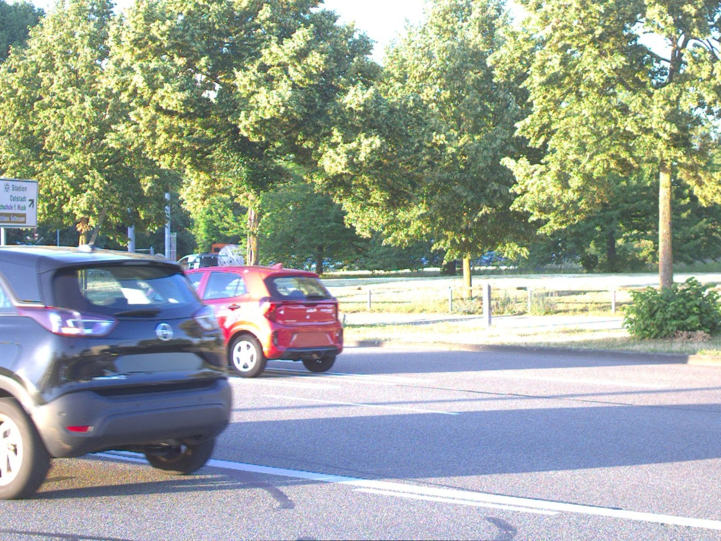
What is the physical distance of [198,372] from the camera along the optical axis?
9.42 metres

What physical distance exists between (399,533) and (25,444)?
252 centimetres

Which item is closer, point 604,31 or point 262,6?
point 604,31

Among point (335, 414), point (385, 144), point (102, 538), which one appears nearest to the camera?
point (102, 538)

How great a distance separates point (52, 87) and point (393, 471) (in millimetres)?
35490

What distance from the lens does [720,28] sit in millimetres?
25100

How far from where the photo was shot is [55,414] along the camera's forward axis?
9372 mm

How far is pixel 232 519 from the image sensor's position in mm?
8997

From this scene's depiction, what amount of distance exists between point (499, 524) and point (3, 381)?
3189 mm

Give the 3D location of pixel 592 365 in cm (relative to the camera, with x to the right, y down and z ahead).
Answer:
(348, 141, 2320)

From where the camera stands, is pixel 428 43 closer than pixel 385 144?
No

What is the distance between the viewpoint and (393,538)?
8505 millimetres

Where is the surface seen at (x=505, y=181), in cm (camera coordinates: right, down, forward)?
(357, -218, 3782)

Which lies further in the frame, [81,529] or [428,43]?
[428,43]

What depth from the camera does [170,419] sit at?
30.0 ft

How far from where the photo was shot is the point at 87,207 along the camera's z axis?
149 ft

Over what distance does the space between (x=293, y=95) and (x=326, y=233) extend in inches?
1843

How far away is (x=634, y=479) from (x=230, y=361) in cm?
318

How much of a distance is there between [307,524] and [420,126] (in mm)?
24679

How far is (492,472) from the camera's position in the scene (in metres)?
11.2

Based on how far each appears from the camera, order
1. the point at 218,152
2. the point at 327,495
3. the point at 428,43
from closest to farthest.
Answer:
the point at 327,495 < the point at 218,152 < the point at 428,43

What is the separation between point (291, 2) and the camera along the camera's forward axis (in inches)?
1295

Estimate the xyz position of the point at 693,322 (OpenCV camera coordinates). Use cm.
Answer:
(570, 88, 2639)
